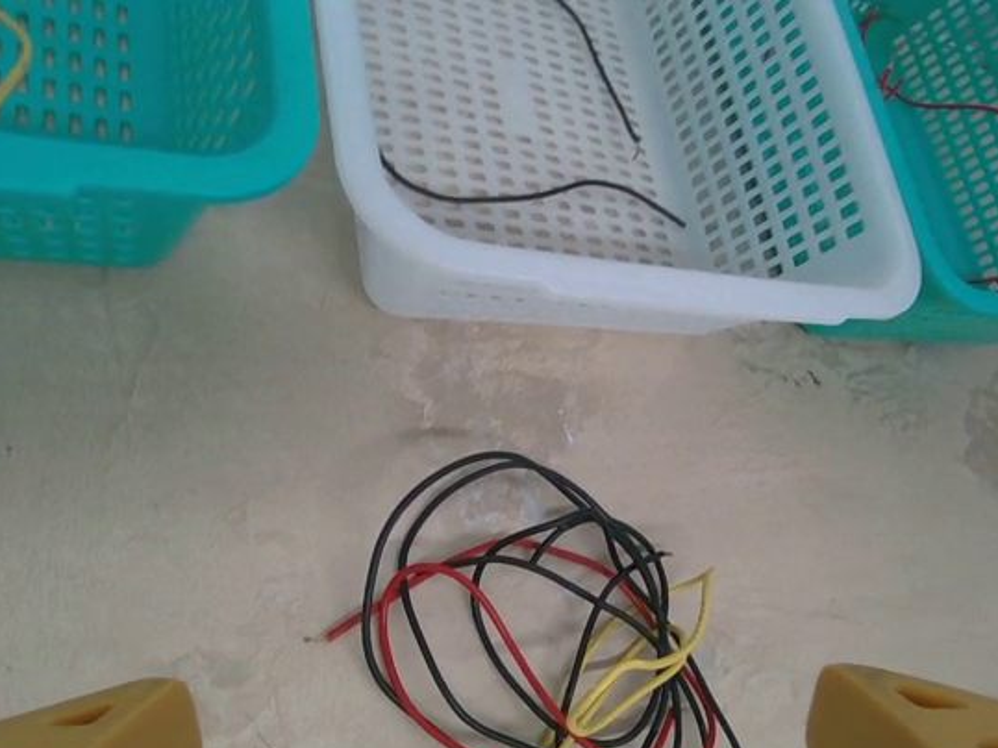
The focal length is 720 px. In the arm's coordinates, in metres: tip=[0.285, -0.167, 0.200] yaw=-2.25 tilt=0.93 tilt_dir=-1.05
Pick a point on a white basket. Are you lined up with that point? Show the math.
White basket: pixel (610, 297)
Where the gripper would land, going straight down: (262, 720)
Error right in the image ≈ 0.080 m
Error up in the image ≈ 0.132 m
Image right, in the arm's axes = (cos(yaw), sin(yaw)) = (cos(-2.25), sin(-2.25)) = (-0.628, -0.778)
Image up, in the arm's axes = (-sin(yaw), cos(yaw)) = (0.778, -0.628)
Move = error right × image right + error up × image up = 0.080 × (-0.628, -0.778) + 0.132 × (0.778, -0.628) = (0.052, -0.145) m
New position = tip + move = (0.285, -0.167) + (0.052, -0.145) = (0.337, -0.312) m
Distance to move = √(0.052² + (-0.145)²) = 0.154 m
Lined up (within 0.02 m)? 0.154 ≥ 0.02, so no
